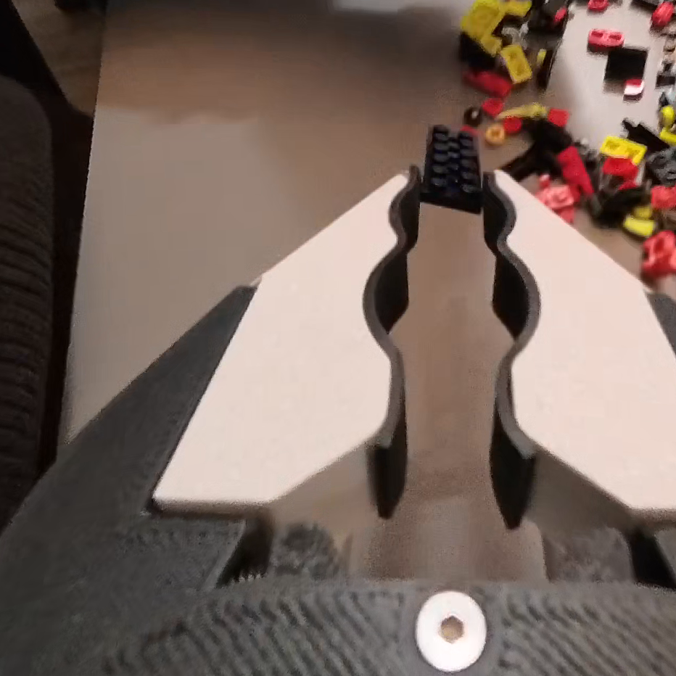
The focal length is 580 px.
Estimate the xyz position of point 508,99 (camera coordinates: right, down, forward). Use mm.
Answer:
(73, -101, 226)

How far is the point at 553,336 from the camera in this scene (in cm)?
8.2

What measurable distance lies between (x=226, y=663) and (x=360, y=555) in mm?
142

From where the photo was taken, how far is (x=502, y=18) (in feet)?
0.762

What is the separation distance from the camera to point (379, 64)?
252 millimetres

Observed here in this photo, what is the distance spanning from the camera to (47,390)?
9.82 inches

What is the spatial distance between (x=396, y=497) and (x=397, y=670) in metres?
0.031

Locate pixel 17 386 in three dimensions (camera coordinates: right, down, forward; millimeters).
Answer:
(-99, 12, 220)

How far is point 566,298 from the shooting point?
88 millimetres

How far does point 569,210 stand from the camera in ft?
0.651

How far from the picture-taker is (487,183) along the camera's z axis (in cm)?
12.2

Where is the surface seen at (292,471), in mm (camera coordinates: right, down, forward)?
(-4, 14, 73)

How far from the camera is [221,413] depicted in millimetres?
81

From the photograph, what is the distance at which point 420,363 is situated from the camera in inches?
8.04
